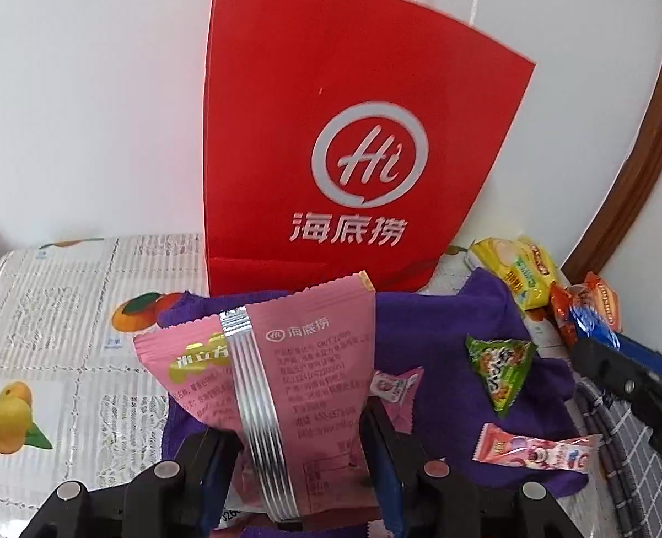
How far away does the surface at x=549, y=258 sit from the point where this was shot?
0.447 meters.
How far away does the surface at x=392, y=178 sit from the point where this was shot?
0.244 meters.
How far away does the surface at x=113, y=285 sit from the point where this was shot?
0.282 meters.
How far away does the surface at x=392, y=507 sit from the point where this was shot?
0.065 meters.
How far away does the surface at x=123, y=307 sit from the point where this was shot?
0.268 meters.
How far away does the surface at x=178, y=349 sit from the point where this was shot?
0.092 meters.
